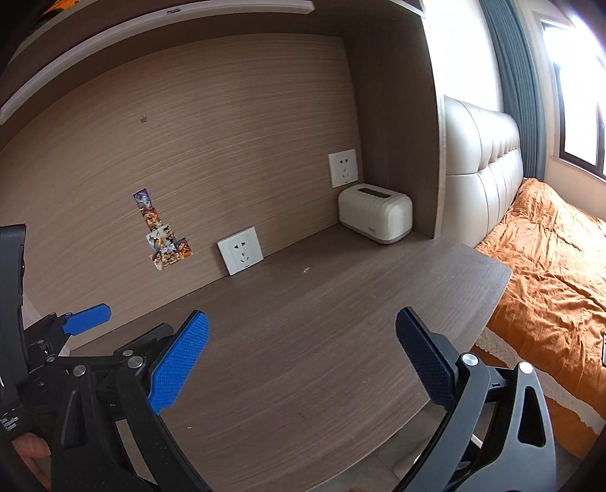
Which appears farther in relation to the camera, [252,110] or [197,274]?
[197,274]

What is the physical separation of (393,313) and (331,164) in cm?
36.5

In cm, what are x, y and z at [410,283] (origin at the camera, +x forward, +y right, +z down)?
(38.2, 19.3, 6.3)

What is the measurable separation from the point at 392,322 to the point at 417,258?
0.17m

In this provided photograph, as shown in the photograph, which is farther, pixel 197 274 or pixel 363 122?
pixel 363 122

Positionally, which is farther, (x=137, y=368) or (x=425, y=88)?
(x=425, y=88)

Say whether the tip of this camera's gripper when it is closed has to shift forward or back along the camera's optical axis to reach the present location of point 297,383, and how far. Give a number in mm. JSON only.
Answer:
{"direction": "forward", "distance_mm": 137}

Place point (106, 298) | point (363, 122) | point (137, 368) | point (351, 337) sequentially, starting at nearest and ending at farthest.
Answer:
point (137, 368)
point (351, 337)
point (106, 298)
point (363, 122)

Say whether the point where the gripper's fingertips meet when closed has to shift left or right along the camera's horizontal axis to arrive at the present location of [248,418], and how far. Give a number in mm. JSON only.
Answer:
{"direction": "left", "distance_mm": 68}

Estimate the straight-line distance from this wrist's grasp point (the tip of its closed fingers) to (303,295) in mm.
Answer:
283

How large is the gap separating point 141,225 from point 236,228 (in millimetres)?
200

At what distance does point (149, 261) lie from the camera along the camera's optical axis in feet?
1.29

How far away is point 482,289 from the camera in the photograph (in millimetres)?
322

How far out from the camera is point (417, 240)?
0.48m

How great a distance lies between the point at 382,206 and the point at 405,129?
0.18 m

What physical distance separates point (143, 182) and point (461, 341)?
57.7cm

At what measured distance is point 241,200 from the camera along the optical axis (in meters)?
0.45

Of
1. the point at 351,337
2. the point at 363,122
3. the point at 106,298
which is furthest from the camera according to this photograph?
the point at 363,122

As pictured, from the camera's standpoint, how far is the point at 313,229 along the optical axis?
57.7cm

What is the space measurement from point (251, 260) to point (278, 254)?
0.07m

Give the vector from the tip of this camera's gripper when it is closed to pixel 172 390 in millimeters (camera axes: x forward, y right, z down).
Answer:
(-61, -52, 20)

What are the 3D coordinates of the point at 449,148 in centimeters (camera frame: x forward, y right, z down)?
(54.1, 43.5, -29.7)

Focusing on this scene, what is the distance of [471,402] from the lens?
45 millimetres

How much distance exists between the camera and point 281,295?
420mm

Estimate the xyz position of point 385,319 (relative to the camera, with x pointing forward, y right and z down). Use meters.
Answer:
(0.330, 0.128, 0.109)

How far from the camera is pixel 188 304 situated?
0.44m

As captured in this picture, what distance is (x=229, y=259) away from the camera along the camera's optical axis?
1.570ft
